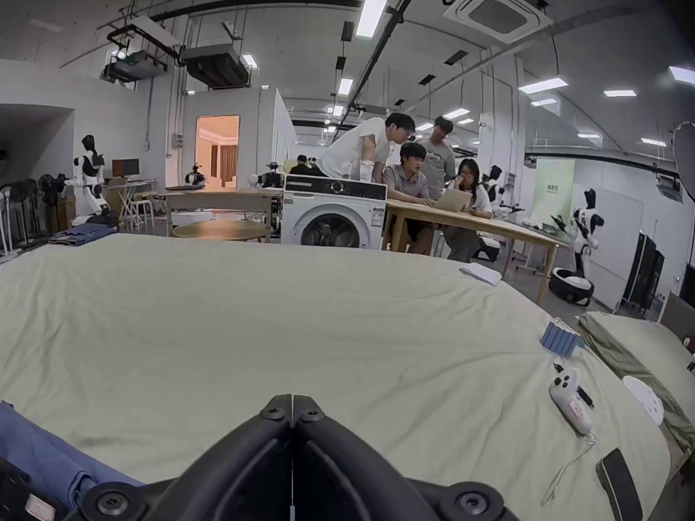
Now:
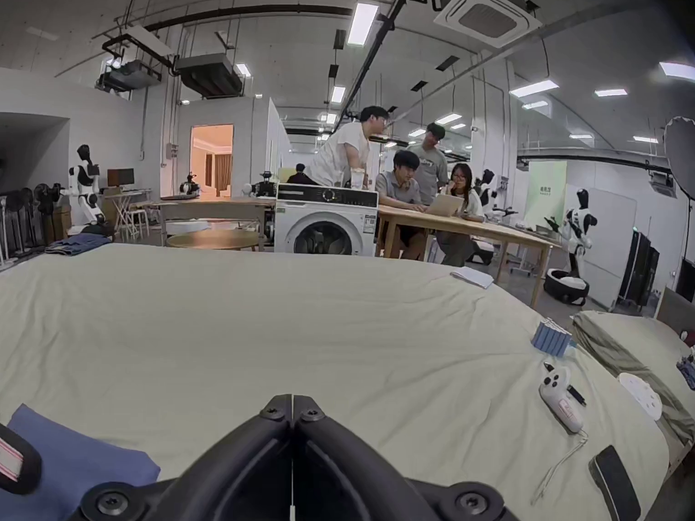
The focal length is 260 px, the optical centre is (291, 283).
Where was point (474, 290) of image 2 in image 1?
[483, 287]
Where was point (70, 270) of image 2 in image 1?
[74, 261]
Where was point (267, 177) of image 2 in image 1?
[274, 168]
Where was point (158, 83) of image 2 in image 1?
[163, 73]
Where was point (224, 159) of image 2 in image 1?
[229, 150]
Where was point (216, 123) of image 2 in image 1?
[222, 114]
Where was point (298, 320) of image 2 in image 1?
[309, 313]
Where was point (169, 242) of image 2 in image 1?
[174, 232]
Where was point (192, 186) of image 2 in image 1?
[197, 177]
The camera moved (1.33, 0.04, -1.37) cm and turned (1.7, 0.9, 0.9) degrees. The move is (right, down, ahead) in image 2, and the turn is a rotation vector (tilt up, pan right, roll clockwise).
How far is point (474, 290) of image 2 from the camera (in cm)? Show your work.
Same point in image 1: (483, 287)
Lens distortion: too large to triangulate
Depth ≈ 73.1 cm
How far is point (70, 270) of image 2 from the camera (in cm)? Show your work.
Same point in image 1: (74, 261)
Lens distortion: too large to triangulate
Depth ≈ 67.2 cm
